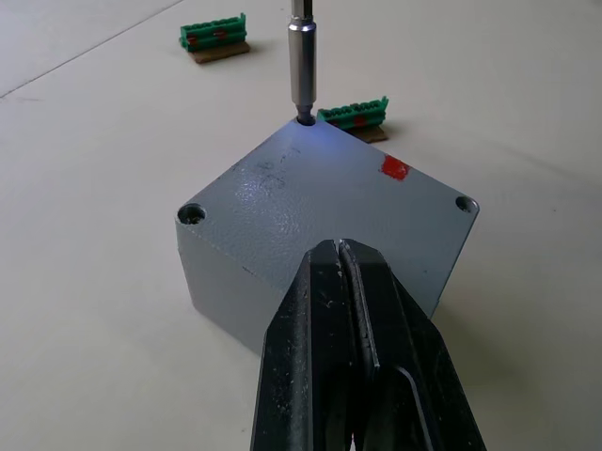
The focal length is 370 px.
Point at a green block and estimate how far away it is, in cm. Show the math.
Location: (369, 113)
Endpoints: (352, 104), (356, 127)
Size in the image = √((356 - 352)² + (127 - 104)²) = 23 px
True size ≈ 1.3 cm
Depth = focal length × true size / size in the image = 370 × 1.3 / 23 = 20.9 cm
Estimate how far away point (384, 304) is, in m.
0.07
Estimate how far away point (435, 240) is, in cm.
11.5
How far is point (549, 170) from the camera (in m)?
0.24
